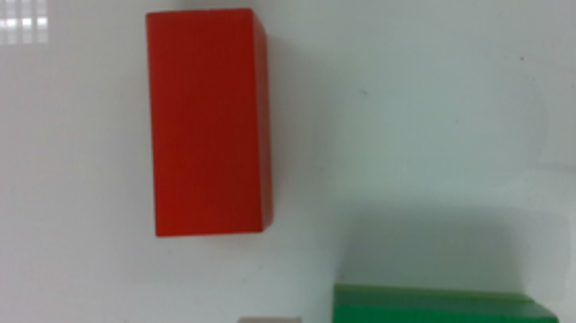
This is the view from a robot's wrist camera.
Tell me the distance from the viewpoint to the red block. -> 16.6cm.
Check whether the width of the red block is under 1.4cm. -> Nope.
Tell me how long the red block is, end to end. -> 5.9cm.
